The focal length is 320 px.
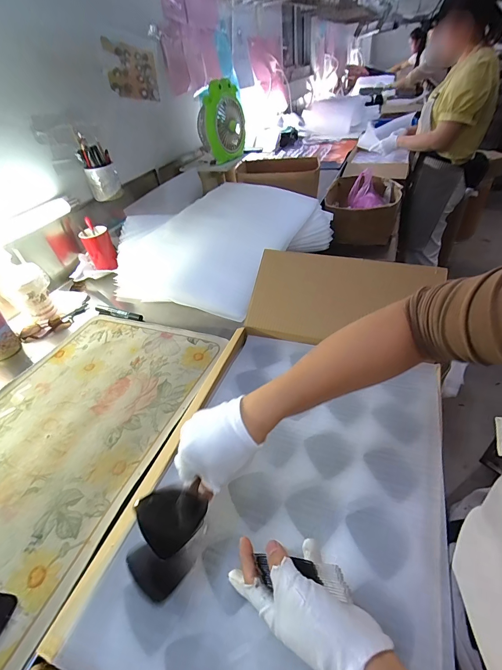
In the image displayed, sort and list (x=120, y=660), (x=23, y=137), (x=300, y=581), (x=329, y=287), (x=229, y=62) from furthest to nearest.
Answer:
1. (x=229, y=62)
2. (x=23, y=137)
3. (x=329, y=287)
4. (x=120, y=660)
5. (x=300, y=581)

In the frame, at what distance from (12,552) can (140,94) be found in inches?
55.44

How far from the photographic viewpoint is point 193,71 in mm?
1486

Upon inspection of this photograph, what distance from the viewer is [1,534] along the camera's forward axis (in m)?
0.43

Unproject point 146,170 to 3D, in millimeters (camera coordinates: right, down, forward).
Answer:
(-425, -670, 1312)

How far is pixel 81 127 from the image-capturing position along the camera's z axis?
1.07 m

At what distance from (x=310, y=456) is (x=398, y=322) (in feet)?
0.82

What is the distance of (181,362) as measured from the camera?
64.6 cm

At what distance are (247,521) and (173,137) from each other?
150.2cm

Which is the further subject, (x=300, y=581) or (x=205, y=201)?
(x=205, y=201)

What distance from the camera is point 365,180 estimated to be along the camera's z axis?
114.0 centimetres

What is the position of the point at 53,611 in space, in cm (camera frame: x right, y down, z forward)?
(-21.9, 30.7, 35.8)

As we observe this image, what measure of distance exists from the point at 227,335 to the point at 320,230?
45.0cm

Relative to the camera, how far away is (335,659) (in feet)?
0.80

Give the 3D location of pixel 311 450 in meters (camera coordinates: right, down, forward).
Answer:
(0.093, 0.176, 0.492)

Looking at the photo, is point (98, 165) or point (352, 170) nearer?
point (98, 165)

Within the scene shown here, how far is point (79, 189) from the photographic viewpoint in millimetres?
974

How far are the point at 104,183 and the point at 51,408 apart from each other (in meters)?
0.71

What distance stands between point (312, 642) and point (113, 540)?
0.855 feet

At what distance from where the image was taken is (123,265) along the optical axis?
918 mm

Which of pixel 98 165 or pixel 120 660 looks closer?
pixel 120 660

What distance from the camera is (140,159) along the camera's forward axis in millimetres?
1278

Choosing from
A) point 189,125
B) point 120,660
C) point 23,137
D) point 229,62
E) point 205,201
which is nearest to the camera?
point 120,660
